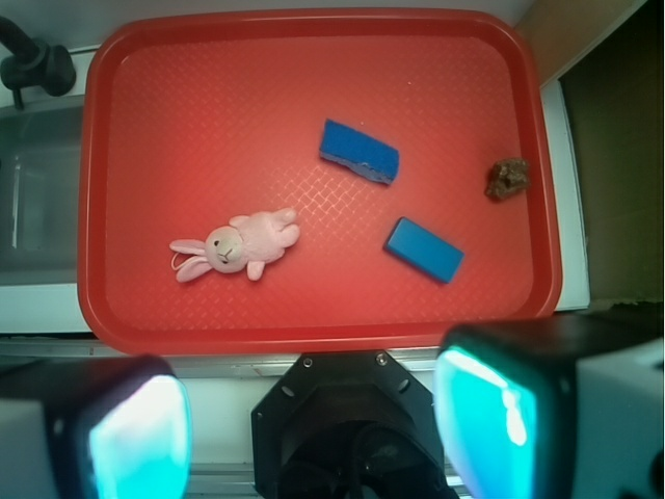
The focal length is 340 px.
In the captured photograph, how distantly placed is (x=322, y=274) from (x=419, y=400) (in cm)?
12.9

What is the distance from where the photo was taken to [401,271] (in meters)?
0.300

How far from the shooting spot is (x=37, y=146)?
31.8cm

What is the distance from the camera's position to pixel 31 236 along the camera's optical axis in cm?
31.1

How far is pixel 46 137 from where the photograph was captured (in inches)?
12.52

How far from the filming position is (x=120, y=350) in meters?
0.283

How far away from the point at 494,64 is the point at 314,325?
0.991ft

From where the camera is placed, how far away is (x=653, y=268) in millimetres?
247

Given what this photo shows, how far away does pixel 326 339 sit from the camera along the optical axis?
28.2 cm

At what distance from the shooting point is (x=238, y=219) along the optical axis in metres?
0.287

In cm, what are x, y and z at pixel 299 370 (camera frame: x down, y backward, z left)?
(9.5, -27.9, 1.3)

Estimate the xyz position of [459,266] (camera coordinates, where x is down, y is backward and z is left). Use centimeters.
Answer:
(1.1, -29.9, -12.7)

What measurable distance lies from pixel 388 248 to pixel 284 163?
12.0 cm

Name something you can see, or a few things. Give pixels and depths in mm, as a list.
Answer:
- blue block (425, 251): 291 mm
- tray (188, 104): 315 mm

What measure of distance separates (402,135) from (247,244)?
17.2cm
